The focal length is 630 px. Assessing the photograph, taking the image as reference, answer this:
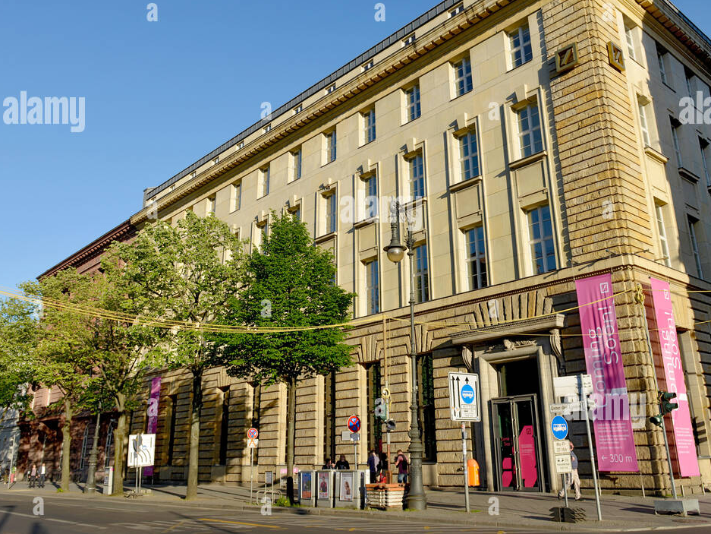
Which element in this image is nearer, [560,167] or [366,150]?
[560,167]

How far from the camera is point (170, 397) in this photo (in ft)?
146

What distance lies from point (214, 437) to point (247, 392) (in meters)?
4.20

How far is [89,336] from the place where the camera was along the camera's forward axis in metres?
36.8

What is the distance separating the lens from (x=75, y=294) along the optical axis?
3959 centimetres

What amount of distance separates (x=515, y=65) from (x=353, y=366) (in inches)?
617

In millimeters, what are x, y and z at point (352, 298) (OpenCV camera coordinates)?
(-130, 1497, 29879)

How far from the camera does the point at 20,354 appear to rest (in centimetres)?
3938

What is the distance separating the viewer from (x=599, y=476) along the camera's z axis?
20.1m

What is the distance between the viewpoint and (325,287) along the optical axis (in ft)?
89.3

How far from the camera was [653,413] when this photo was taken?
1901 centimetres

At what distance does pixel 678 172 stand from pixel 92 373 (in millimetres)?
35214

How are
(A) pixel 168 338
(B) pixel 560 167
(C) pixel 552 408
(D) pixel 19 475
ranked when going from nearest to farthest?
(C) pixel 552 408 < (B) pixel 560 167 < (A) pixel 168 338 < (D) pixel 19 475

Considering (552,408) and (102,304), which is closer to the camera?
(552,408)

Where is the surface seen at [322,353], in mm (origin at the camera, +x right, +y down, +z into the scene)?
(-1299, 3392, 24984)

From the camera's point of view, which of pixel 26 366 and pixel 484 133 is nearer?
pixel 484 133

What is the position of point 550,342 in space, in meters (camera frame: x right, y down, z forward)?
(6.85, 2.66, 21.95)

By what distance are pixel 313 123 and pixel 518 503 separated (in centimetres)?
2547

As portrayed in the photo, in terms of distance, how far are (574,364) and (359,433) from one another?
38.4 feet

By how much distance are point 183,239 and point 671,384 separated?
2352 centimetres

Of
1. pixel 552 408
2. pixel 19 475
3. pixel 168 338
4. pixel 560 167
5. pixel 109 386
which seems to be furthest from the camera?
pixel 19 475

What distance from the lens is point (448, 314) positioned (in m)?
26.6

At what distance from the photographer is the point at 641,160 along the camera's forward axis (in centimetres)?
2374
